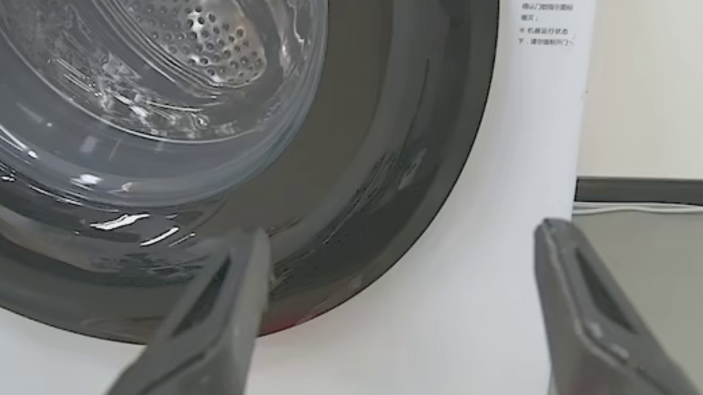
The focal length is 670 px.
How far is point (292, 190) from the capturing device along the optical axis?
0.41 m

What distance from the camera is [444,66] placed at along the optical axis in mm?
338

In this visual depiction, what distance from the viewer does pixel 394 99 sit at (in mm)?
358

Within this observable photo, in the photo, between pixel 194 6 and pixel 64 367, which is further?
pixel 64 367

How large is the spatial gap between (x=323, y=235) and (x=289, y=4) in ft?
0.47

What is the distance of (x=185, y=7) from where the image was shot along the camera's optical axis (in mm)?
425

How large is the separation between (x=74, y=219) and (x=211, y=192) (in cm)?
10.6

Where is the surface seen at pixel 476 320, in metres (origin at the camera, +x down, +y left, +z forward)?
(0.088, -0.091, 0.483)

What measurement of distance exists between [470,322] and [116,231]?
0.845ft

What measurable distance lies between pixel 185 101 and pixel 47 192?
0.392 ft

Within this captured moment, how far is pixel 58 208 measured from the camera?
0.48m

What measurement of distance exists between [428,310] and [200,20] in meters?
0.26

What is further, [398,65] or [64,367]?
[64,367]

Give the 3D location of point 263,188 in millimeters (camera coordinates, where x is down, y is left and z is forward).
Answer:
(-6, 54, 420)

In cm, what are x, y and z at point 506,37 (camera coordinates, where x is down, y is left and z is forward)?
(-9.1, -8.8, 36.4)

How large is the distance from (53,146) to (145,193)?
7.6 cm

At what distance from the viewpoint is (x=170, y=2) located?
424 mm

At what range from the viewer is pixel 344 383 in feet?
1.78

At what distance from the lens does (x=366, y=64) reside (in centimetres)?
35.5

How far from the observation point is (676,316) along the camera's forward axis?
75.8 cm
